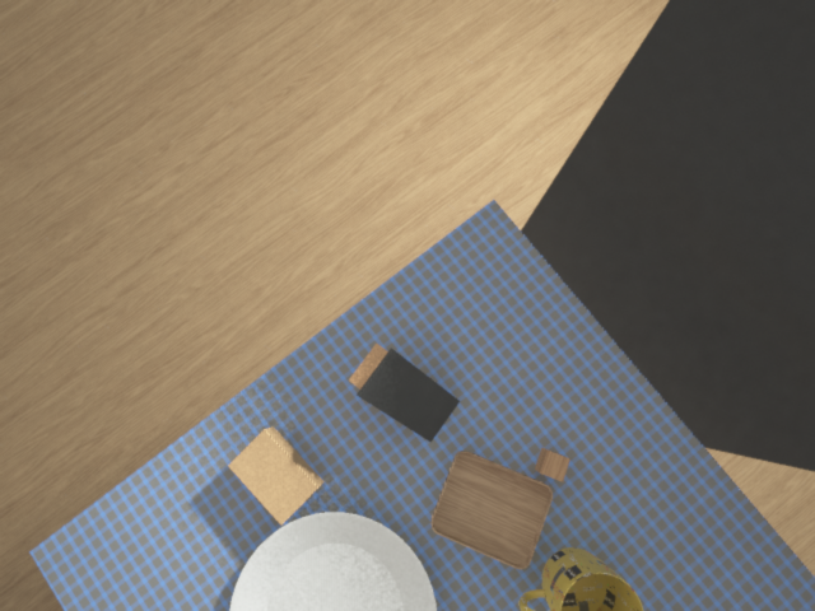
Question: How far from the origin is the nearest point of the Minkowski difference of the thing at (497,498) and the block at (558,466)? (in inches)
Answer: 0.5 in

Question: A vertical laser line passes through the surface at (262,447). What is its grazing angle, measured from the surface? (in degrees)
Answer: 90 deg

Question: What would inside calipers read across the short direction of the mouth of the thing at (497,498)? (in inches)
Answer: 4.5 in

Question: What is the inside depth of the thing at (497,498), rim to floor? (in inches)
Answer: 0.5 in

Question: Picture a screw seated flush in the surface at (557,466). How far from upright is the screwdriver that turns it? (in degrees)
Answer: 0 deg

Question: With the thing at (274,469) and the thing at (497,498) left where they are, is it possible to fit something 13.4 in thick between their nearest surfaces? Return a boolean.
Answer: false

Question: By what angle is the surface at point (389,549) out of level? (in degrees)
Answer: 22 deg

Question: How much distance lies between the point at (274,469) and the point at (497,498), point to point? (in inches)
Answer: 12.3 in

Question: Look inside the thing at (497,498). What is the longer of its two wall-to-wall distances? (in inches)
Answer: 5.5 in

